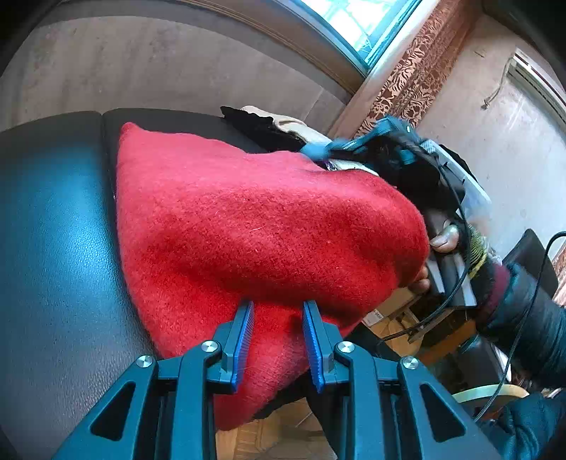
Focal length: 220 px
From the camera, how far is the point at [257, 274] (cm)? 11.1 centimetres
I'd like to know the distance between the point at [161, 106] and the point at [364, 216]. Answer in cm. 58.3 centimetres
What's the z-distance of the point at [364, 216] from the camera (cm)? 11.6 centimetres
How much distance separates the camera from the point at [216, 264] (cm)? 10.9 centimetres
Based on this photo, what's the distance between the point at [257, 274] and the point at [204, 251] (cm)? 3.0 centimetres
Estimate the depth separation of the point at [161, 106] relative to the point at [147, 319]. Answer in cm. 32.2 centimetres
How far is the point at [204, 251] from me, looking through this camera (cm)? 10.7 centimetres
